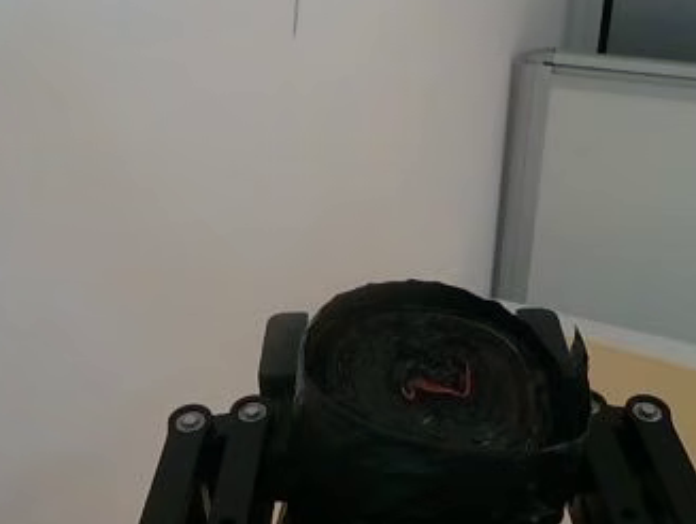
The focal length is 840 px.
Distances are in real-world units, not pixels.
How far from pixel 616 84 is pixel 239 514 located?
0.88m

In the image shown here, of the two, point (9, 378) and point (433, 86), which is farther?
point (433, 86)

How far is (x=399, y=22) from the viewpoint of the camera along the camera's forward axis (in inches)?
23.13

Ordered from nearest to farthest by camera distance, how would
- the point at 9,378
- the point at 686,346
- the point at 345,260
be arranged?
1. the point at 9,378
2. the point at 345,260
3. the point at 686,346

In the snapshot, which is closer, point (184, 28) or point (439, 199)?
point (184, 28)

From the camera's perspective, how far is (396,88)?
0.61 metres

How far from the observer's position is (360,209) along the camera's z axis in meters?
0.59

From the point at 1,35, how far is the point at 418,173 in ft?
1.51

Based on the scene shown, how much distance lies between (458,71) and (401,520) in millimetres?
659

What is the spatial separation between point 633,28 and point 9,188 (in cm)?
109.5

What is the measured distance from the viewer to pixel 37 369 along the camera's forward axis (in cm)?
31.7

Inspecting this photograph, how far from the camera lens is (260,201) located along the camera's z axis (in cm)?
45.1

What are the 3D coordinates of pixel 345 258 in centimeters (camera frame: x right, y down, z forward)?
(-0.1, -0.3, 58.3)

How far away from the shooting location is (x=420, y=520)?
0.13 metres

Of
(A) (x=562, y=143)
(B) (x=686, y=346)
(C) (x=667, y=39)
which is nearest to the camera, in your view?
(B) (x=686, y=346)

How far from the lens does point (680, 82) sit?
0.89 m

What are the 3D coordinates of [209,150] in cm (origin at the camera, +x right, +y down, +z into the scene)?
(-6.4, -5.3, 39.5)

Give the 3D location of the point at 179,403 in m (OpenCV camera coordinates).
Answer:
(-0.082, 0.069, 0.414)

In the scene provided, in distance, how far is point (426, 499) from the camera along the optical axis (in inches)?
4.93

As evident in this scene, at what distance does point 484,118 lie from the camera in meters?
0.87

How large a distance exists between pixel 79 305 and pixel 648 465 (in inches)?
9.69

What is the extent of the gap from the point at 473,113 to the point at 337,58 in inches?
13.48

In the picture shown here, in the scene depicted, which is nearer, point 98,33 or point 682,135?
point 98,33
